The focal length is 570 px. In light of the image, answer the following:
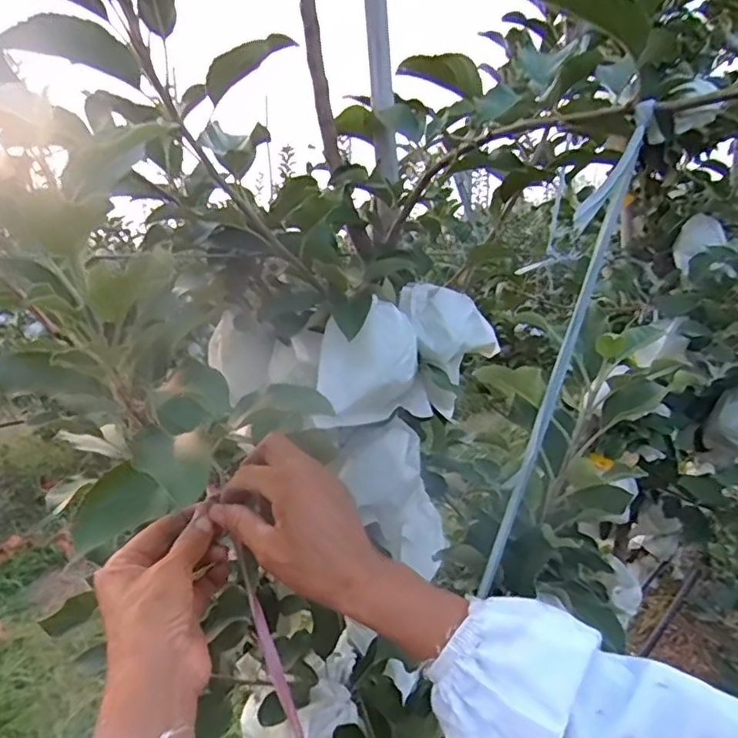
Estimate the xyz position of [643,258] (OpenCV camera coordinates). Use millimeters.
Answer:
(510, -205, 1064)

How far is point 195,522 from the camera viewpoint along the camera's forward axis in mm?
393

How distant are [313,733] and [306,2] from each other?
0.643m

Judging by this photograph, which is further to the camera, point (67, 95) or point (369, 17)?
point (369, 17)

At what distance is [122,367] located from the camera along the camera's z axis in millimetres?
324

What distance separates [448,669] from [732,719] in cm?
14.0

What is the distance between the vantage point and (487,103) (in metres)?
0.415

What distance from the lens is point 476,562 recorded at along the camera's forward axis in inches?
17.03

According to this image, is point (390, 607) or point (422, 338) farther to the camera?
point (422, 338)

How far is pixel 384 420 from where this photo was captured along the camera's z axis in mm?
530

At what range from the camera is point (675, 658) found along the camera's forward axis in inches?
65.33

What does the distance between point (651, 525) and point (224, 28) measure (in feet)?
3.478

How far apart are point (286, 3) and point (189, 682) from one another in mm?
540

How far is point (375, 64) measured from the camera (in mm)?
554

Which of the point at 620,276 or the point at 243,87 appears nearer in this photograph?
the point at 243,87

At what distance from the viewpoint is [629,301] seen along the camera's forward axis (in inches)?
39.05

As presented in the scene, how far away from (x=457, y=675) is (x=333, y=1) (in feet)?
1.974

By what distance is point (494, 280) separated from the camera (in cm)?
95.0

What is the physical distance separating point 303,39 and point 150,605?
48.0 cm

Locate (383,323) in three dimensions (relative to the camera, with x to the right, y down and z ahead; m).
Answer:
(0.012, -0.039, 0.495)

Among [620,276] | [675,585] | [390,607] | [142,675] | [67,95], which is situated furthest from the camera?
[675,585]

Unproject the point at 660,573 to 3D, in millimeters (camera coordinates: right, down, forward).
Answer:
(975, 684, 1917)

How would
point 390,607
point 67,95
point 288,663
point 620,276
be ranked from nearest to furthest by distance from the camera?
point 390,607
point 67,95
point 288,663
point 620,276
